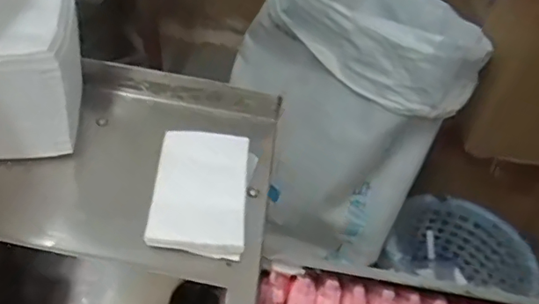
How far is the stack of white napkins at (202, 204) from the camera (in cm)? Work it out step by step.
Edges: (197, 131), (197, 255)
Physical size ≈ 9.1 cm
Size in the image = 255 − 131 = 124 px
Focal length ≈ 550 px
Depth = focal length × physical size / size in the image = 550 × 9.1 / 124 = 40.4 cm
